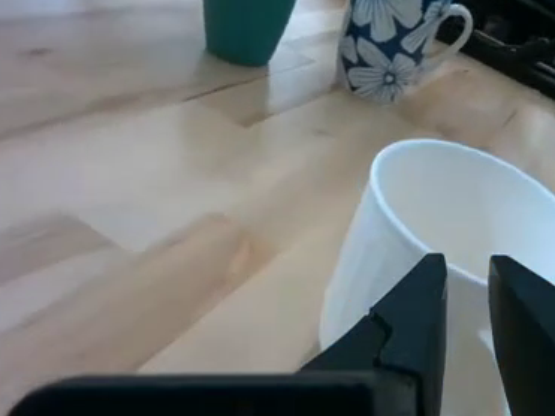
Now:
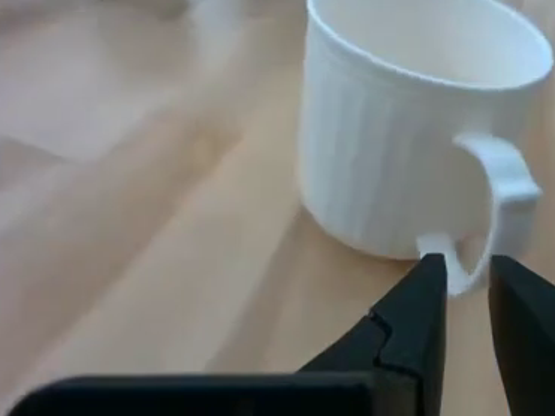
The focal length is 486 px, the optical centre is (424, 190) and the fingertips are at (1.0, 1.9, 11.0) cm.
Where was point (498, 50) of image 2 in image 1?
[540, 238]
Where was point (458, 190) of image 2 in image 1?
[471, 378]
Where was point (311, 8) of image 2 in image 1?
[373, 176]
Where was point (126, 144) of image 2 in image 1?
[173, 241]
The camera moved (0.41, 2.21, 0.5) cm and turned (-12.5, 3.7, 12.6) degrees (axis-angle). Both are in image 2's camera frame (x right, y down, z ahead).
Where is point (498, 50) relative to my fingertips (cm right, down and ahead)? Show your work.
Same point in image 1: (540, 238)
Lens distortion: small
Corrected for the turn = (540, 238) rotated by (12.5, -3.7, -12.6) degrees = (504, 109)
Disparity in y = 109 - 50 = 59 px
Pixels from centre = 109 - 190 = -81 px
Depth = (focal length * move down - pixels from centre * move ahead) / disparity = (486 * 2.21 - (-81) * 0.5) / 59 = (1074.06 - (-40.5)) / 59 = 1114.56 / 59 = 18.9 cm
Right of the camera = (x - centre x) * depth / focal length = (498 - 424) * 18.9 / 486 = 2.9 cm
Down from the camera = (y - centre y) * depth / focal length = (50 - 190) * 18.9 / 486 = -5.4 cm
From the fingertips = (right, down, depth) - fingertips = (2.9, -5.4, 18.9) - (1.0, 1.9, 11.0) = (1.9, -7.3, 7.9) cm
Between the fingers? no
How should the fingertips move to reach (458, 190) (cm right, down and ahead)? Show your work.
Same point in image 1: (471, 378)
Lens distortion: small
Corrected for the turn = (471, 378) rotated by (12.5, -3.7, -12.6) degrees = (464, 254)
Disparity in y = 254 - 190 = 64 px
Pixels from centre = 254 - 190 = 64 px
Depth = (focal length * move down - pixels from centre * move ahead) / disparity = (486 * 2.21 - 64 * 0.5) / 64 = (1074.06 - 32) / 64 = 1042.06 / 64 = 16.3 cm
Right of the camera = (x - centre x) * depth / focal length = (458 - 424) * 16.3 / 486 = 1.1 cm
Down from the camera = (y - centre y) * depth / focal length = (190 - 190) * 16.3 / 486 = 0.0 cm
From the fingertips = (right, down, depth) - fingertips = (1.1, 0.0, 16.3) - (1.0, 1.9, 11.0) = (0.1, -1.9, 5.3) cm
Between the fingers? no
